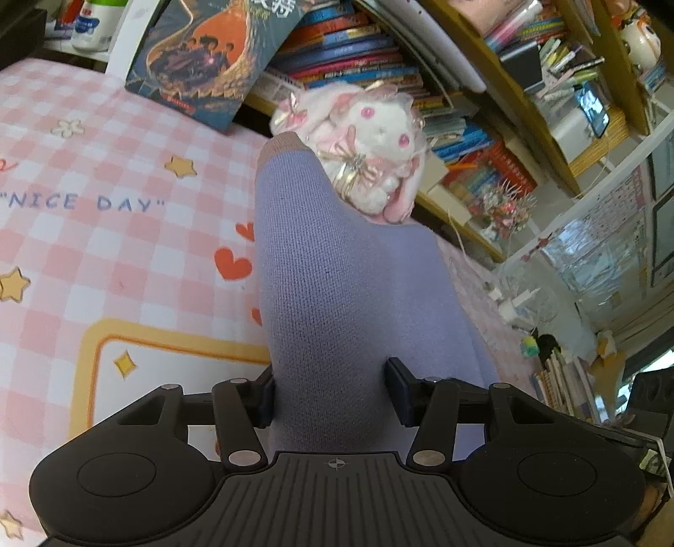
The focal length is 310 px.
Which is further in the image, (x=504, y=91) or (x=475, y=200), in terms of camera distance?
(x=475, y=200)

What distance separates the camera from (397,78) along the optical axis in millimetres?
438

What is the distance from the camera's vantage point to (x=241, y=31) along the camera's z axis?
0.859 feet

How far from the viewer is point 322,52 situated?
388 millimetres

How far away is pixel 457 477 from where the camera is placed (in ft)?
0.17

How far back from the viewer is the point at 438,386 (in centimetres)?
9.7

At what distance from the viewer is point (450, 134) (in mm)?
537

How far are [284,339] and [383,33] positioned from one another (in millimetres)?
499

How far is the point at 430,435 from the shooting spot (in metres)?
0.07

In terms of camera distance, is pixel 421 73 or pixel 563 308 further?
pixel 563 308

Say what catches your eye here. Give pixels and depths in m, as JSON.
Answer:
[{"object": "pink checked cartoon-print tabletop", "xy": [105, 253], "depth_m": 0.175}, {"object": "soft lavender knitted garment", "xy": [337, 274], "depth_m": 0.135}]

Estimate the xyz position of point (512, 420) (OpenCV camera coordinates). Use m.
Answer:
(0.046, 0.035, 0.069)

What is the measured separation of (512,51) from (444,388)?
1.724 feet

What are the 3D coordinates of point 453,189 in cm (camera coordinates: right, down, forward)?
(25.3, -22.0, 63.6)

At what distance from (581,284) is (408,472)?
7.203 feet

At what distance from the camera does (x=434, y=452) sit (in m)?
0.06

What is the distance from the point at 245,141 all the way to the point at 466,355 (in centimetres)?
36.3

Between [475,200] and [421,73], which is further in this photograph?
[475,200]
